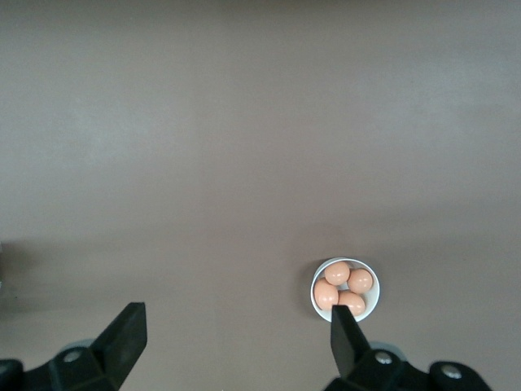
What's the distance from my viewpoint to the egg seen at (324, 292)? Measured from the camera, the egg seen at (324, 292) is 54.1 cm away.
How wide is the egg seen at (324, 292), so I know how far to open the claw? The real width of the egg seen at (324, 292) is roughly 4.1 cm.
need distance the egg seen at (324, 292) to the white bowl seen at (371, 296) The distance of the egg seen at (324, 292) from the white bowl seen at (371, 296) is about 8.8 cm.
